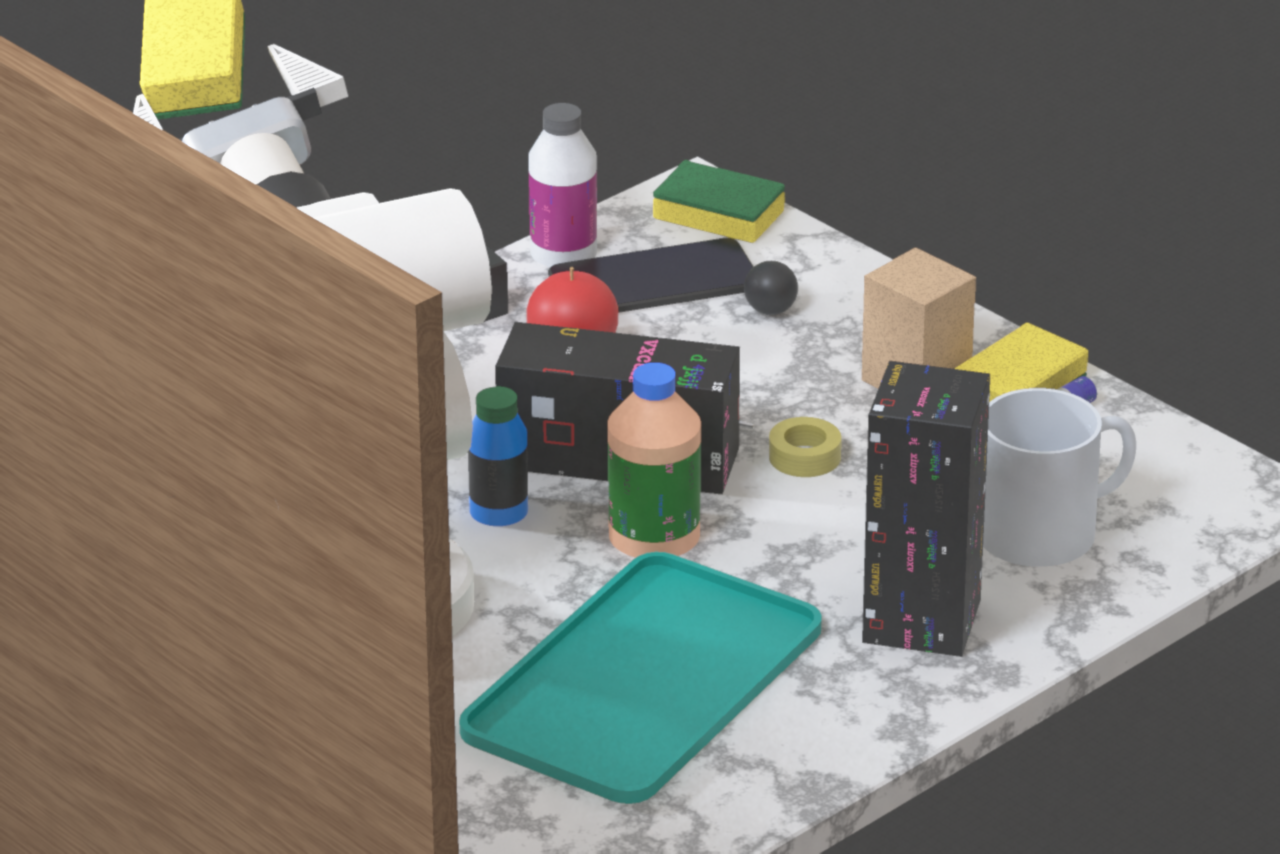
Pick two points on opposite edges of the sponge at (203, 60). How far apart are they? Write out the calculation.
True size ≈ 7.5 cm
Edges: (142, 60), (243, 60)
Apparent size = 243 − 142 = 101 px
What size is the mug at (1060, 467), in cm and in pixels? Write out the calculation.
True size ≈ 12.6 cm
Edges: (1056, 564), (1064, 392)
Apparent size = √((1064 − 1056)² + (564 − 392)²) = 172 px
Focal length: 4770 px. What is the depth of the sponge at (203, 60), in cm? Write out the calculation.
Distance from the camera = focal length × true size ÷ apparent size = 4770 × 7.5 ÷ 101 = 354.2 cm
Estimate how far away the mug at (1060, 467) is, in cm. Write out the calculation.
Distance from the camera = focal length × true size ÷ apparent size = 4770 × 12.6 ÷ 172 = 349.4 cm
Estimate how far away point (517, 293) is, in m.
3.77
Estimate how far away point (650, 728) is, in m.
3.28
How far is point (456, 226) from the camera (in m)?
3.17
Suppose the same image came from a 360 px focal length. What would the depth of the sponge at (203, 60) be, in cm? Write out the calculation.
Distance from the camera = focal length × true size ÷ apparent size = 360 × 7.5 ÷ 101 = 26.7 cm
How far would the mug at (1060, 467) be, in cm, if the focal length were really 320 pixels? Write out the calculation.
Distance from the camera = focal length × true size ÷ apparent size = 320 × 12.6 ÷ 172 = 23.4 cm
